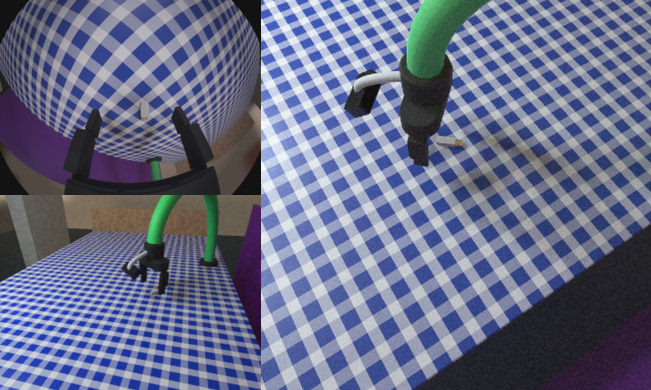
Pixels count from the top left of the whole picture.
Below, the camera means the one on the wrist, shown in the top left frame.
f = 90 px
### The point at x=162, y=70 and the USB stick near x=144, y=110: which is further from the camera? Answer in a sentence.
The USB stick near x=144, y=110 lies farther out.

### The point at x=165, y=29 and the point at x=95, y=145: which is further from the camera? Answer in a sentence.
The point at x=95, y=145 lies farther out.

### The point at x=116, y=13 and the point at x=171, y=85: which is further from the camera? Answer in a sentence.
The point at x=171, y=85 lies farther out.

